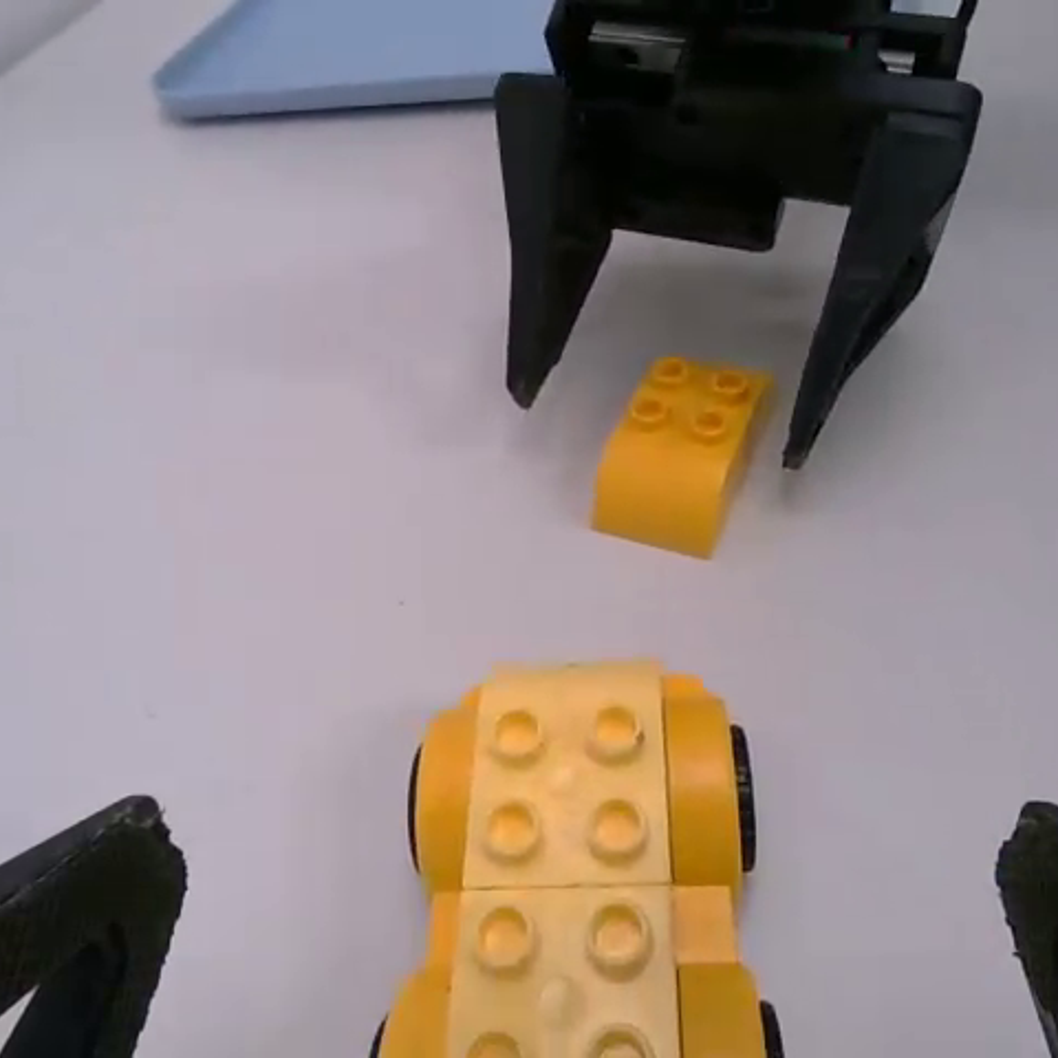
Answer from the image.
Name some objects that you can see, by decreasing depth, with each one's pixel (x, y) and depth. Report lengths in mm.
blue plastic tray: [261, 56]; 482 mm
orange toy brick: [668, 474]; 212 mm
yellow toy car: [583, 838]; 133 mm

